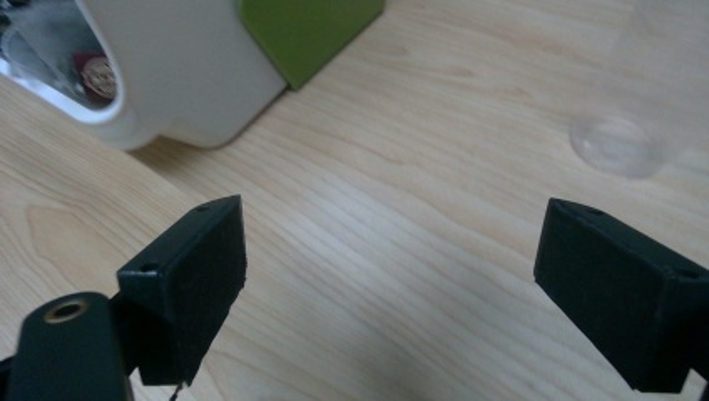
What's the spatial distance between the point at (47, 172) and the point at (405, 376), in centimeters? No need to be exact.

21 centimeters

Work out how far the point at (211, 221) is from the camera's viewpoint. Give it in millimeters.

78 millimeters

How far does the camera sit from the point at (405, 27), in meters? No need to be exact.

0.28 meters

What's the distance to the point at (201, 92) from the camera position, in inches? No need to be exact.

7 inches

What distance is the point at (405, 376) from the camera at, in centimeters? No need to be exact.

14 centimeters

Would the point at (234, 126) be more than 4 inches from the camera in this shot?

yes

